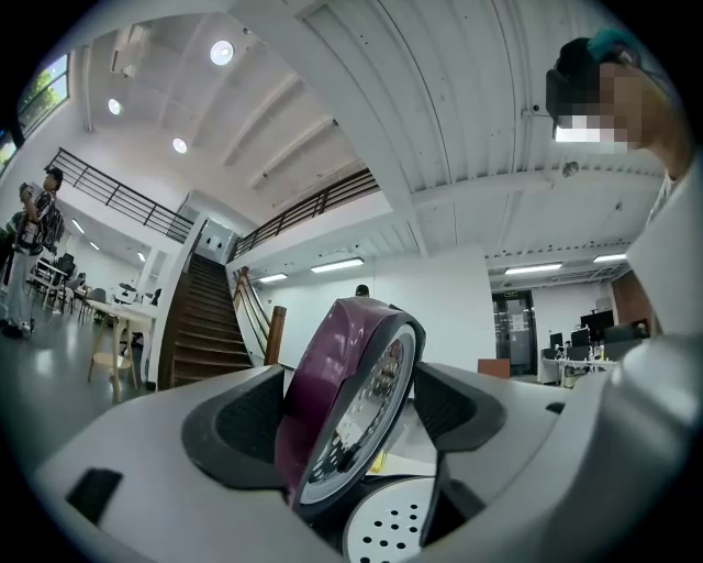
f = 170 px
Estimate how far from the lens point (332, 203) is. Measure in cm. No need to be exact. I'd say 276 cm.
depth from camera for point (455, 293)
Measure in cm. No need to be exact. Estimated at 233 cm.
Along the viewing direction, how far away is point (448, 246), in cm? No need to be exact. Depth: 258 cm.
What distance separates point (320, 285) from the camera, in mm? 3834 mm from the camera.
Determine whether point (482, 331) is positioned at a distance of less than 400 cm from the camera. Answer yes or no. Yes
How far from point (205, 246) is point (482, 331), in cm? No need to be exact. roughly 879 cm
